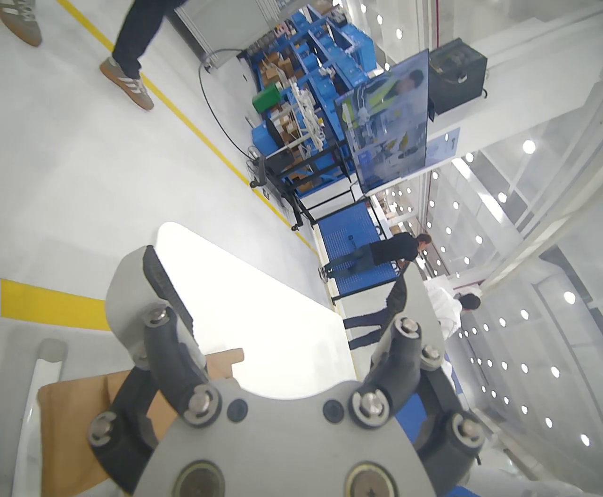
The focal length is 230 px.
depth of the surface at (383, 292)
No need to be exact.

342 cm

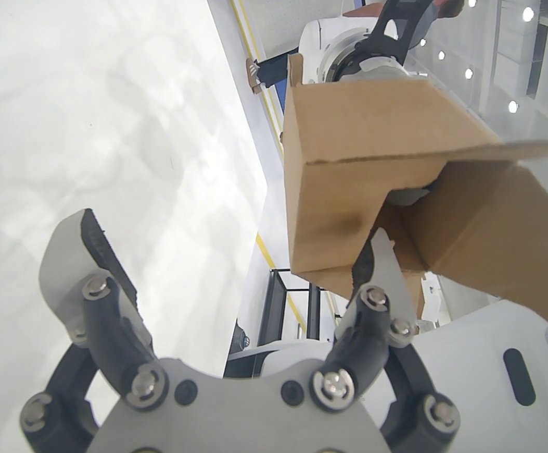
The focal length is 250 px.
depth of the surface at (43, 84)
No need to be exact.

16 cm

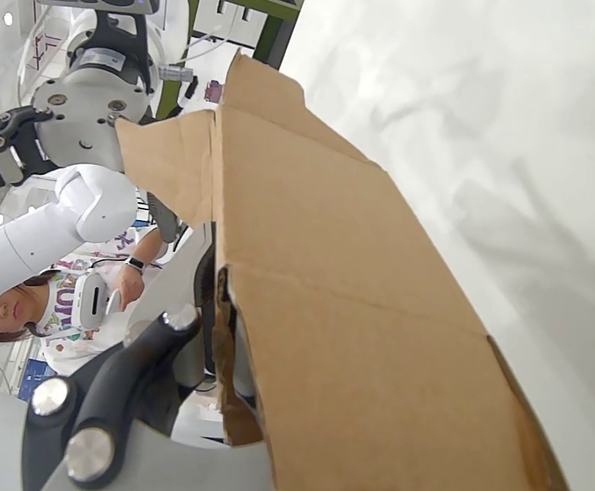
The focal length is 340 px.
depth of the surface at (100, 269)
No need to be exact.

89 cm

